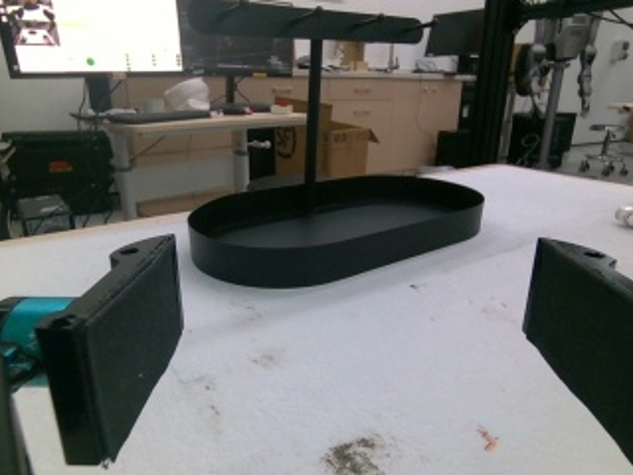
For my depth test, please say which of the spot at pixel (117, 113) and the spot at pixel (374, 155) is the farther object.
The spot at pixel (374, 155)
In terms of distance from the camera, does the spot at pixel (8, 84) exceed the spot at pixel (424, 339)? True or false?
True
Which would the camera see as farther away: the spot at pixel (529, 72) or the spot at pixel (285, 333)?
The spot at pixel (529, 72)
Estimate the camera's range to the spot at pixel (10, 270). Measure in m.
0.33 metres
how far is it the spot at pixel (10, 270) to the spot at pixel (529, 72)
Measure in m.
3.00 metres
